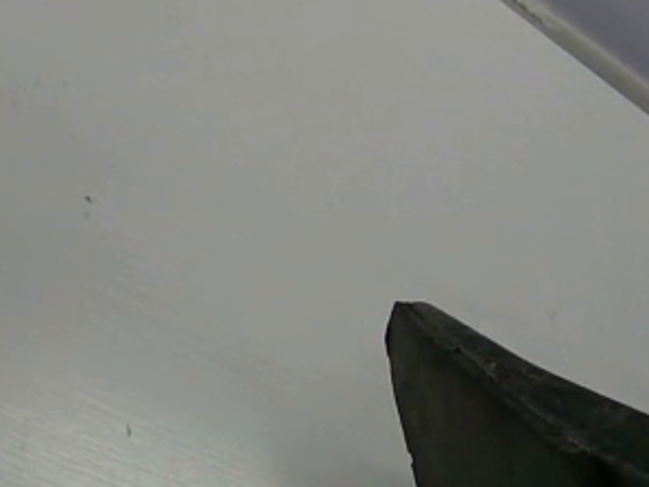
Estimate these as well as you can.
For the spot at pixel column 357, row 322 and the spot at pixel column 486, row 84, which is farther from the camera? Tell me briefly.
Answer:
The spot at pixel column 486, row 84 is farther.
How far would I have to move to get from the spot at pixel column 394, row 252 to the spot at pixel column 12, row 291 in a straight line? Tell me briefly.
Answer:
Close to 22.4 cm.
Can you see whether the spot at pixel column 536, row 151 or the spot at pixel column 394, row 252 is farther from the camera? Tell me briefly.
Answer:
The spot at pixel column 536, row 151 is further.
How much distance separates the camera from the spot at pixel column 370, row 27? Tell me briefly.
Answer:
Roughly 51.8 cm.
camera to the spot at pixel column 12, row 291 distance pls
Tell me briefly.
Answer:
Around 35.4 cm.
depth from camera for the spot at pixel column 518, row 97
Tell me briefly.
Answer:
Roughly 59.2 cm.
